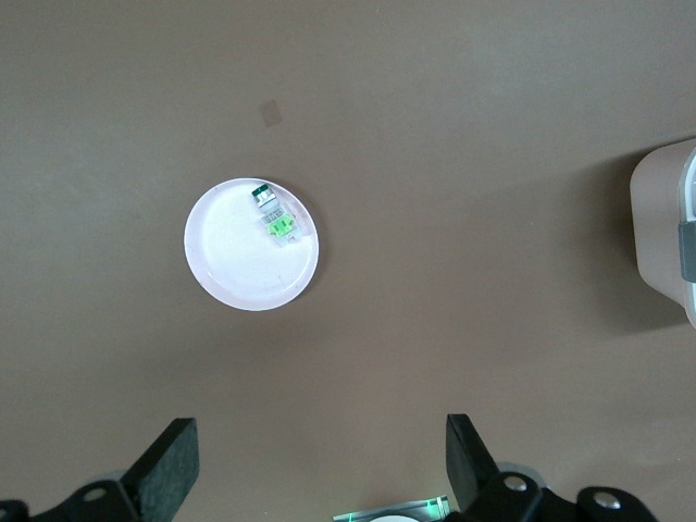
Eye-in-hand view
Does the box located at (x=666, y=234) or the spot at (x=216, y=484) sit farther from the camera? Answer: the spot at (x=216, y=484)
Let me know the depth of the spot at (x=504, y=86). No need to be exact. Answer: around 536 millimetres
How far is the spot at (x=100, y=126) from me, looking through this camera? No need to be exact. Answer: around 562 millimetres
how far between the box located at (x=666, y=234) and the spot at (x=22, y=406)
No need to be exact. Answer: around 944 millimetres
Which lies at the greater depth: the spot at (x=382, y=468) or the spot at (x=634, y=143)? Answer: the spot at (x=382, y=468)
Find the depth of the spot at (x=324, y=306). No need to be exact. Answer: around 613 millimetres
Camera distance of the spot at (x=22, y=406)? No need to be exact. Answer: around 667 millimetres
